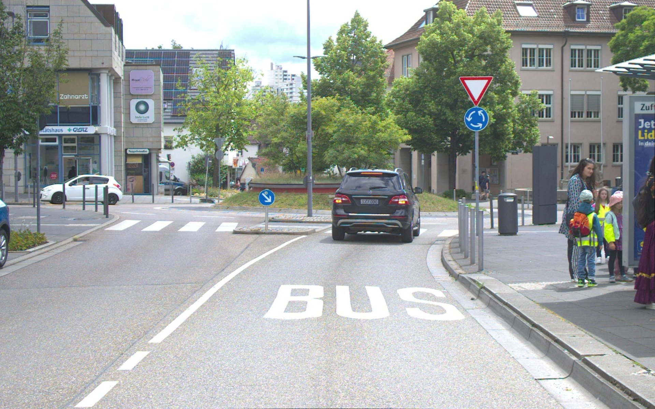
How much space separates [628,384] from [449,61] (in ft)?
215

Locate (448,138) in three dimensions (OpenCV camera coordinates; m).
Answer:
(7.58, -3.75, 71.86)

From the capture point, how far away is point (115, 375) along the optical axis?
915 centimetres

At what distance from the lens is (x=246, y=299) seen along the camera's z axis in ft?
48.7

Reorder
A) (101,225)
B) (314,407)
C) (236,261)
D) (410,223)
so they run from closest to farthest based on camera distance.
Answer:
(314,407)
(236,261)
(410,223)
(101,225)

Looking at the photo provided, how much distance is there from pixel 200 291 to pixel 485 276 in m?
4.41

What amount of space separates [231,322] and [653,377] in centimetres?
530

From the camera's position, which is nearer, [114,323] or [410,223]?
[114,323]

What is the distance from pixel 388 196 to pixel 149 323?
14911 millimetres

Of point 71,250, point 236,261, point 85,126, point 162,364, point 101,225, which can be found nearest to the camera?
point 162,364

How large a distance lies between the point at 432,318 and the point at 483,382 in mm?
4221

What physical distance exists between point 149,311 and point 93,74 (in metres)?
53.1

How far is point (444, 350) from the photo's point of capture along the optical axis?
35.2ft

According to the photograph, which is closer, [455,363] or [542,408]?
[542,408]

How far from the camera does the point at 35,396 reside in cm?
834

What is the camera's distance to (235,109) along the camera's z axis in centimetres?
7515

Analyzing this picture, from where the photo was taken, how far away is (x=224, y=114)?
252 ft

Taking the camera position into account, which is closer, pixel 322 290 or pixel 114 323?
pixel 114 323

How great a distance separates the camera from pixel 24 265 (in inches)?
835

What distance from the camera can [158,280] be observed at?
58.2 feet

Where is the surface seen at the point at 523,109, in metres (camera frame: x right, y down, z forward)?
(12.55, -5.74, 74.08)

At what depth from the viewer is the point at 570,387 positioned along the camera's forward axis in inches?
353

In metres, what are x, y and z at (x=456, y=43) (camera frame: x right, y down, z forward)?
(8.13, -9.65, 72.26)
